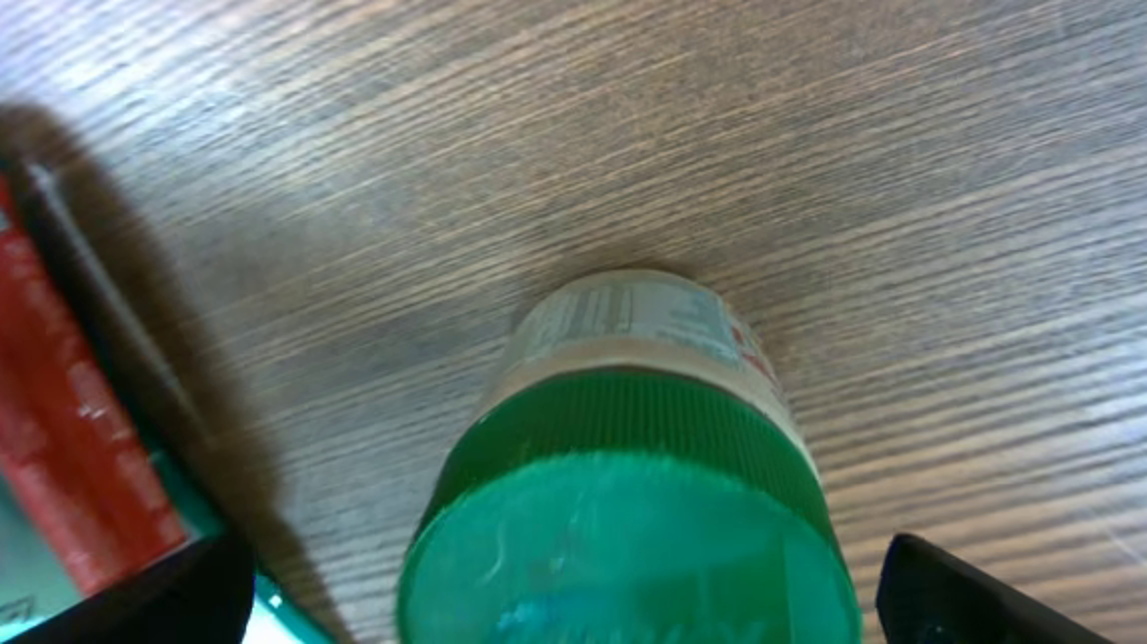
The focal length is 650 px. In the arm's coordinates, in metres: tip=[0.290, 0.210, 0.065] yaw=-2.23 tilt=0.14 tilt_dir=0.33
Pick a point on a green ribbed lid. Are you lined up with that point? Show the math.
Green ribbed lid: at (623, 565)
Going straight down, the gripper lands at: (564, 565)
Offset right in the image ≈ 0.009 m
Offset up in the image ≈ 0.008 m
Image right, in the arm's axes = (cos(yaw), sin(yaw)) = (cos(-2.23), sin(-2.23)) = (-0.612, -0.790)
Image up, in the arm's axes = (-sin(yaw), cos(yaw)) = (0.790, -0.612)
Move = offset right × image right + offset up × image up = 0.009 × (-0.612, -0.790) + 0.008 × (0.790, -0.612) = (0.001, -0.012) m
New position = tip + move = (0.290, 0.210) + (0.001, -0.012) = (0.291, 0.198) m
Length of the move = √(0.001² + (-0.012)²) = 0.012 m
Lined up (within 0.02 m)? 0.012 < 0.02, so yes
